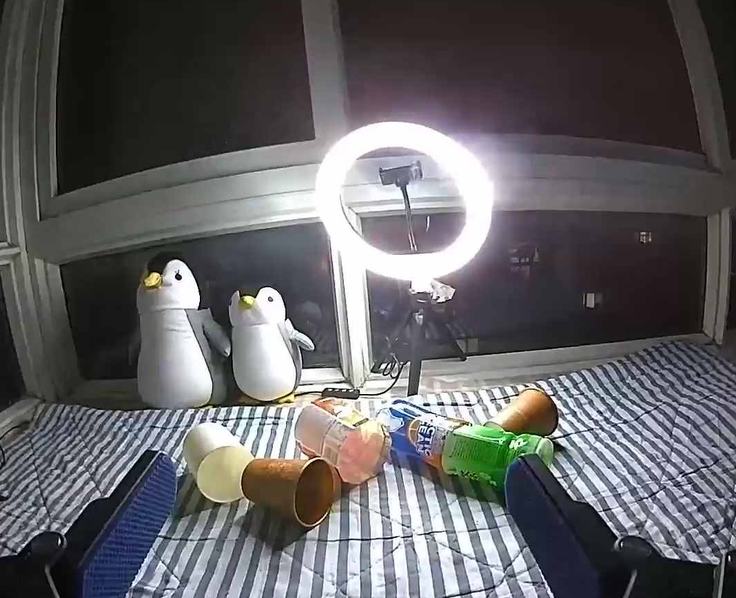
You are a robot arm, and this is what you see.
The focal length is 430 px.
Comparing how far the point at (168, 378) and the point at (513, 246) are from the camera, the nearer is the point at (168, 378).
Comparing how far the point at (203, 33) and the point at (105, 342) are from the camera, the nearer is the point at (203, 33).
The estimated depth of the point at (82, 432) from the camera is 61.2 cm.
Going straight from the point at (386, 177) to the point at (642, 374) covers 56.5 cm.
The point at (642, 374) sits 63.0 cm from the camera.
In this image, the depth of the point at (386, 177) is roughly 70.0 cm.
The straight-line distance between the point at (82, 432) and the point at (513, 246) is 90.6 cm.
